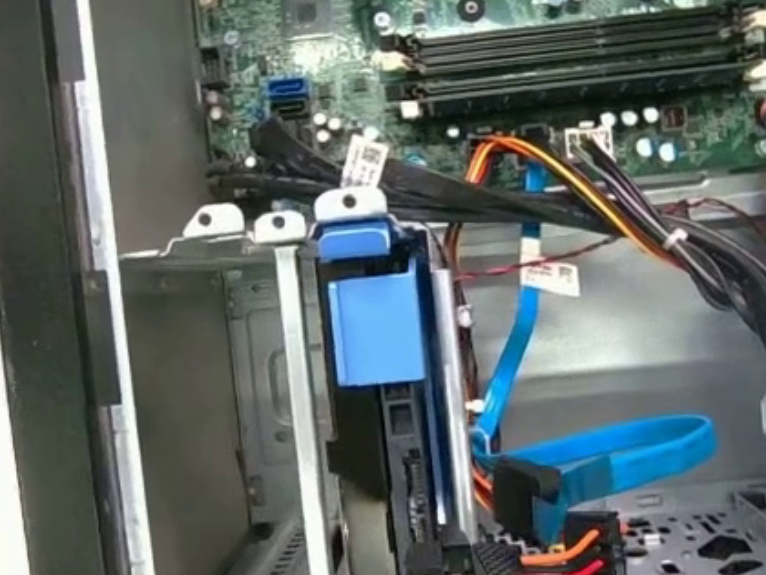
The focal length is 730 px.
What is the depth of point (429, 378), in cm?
18.7
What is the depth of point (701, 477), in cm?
33.3
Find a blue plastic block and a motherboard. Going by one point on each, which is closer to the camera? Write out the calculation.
Blue plastic block: at (376, 331), depth ≈ 17.7 cm
Motherboard: at (425, 2), depth ≈ 31.4 cm
Depths: 17.7 < 31.4
Closer to the camera: blue plastic block
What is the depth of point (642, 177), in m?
0.311
